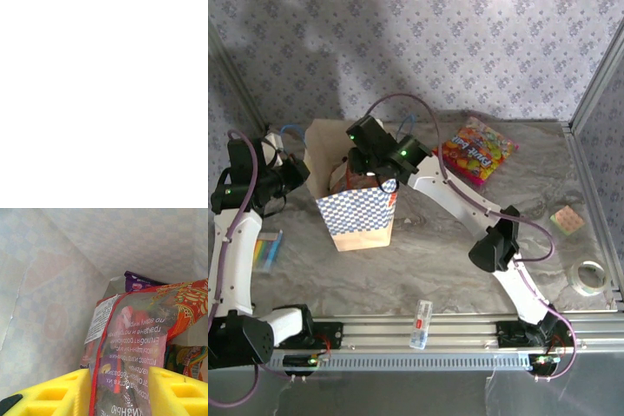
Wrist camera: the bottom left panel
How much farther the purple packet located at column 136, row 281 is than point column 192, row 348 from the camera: 6.1 cm.
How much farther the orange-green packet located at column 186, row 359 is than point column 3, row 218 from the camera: 6.9 cm.
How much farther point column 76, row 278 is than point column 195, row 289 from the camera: 11.0 cm.
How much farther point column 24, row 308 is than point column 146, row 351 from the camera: 4.9 cm.
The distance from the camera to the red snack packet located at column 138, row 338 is 15.0 cm.
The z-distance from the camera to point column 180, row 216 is 13.7 cm.
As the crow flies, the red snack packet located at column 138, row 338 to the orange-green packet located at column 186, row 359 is 11.9 cm.
